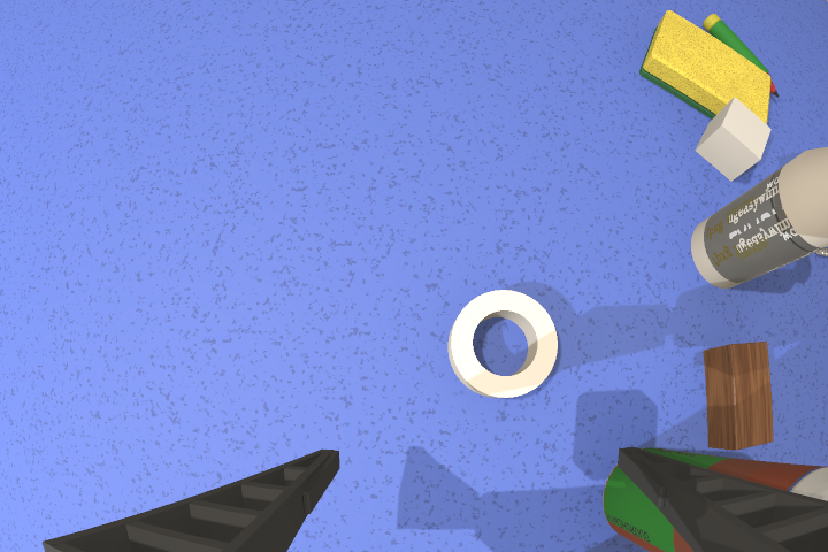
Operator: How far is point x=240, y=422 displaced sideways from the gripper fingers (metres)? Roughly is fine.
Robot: 0.12 metres to the left.
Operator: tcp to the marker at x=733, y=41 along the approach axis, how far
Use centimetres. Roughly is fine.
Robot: ~15 centimetres.
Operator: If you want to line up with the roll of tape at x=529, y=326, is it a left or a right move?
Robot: Right.
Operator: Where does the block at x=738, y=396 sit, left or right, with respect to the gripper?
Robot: Right.
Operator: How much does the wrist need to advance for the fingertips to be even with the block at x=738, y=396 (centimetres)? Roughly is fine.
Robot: ~7 centimetres.
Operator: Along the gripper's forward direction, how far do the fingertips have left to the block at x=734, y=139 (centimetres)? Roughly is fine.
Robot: ~10 centimetres.
